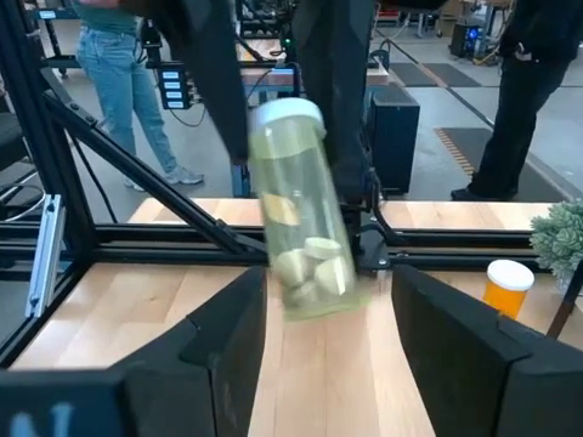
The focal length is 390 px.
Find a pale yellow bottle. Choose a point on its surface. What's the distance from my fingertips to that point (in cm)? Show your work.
Where the fingertips would meet: pixel (339, 282), depth ≈ 10.9 cm
Pale yellow bottle: pixel (307, 243), depth ≈ 11.0 cm
Ahead = object depth − fingertip depth = 11.0 − 10.9 = 0.1 cm
Right of the fingertips ≈ -0.9 cm
Down from the fingertips ≈ -1.1 cm
Distance = √(ahead² + right² + down²) = √(0.1² + (-0.9)² + (-1.1)²) = 1.4 cm
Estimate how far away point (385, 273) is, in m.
0.527
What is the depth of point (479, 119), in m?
3.627
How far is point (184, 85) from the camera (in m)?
1.669
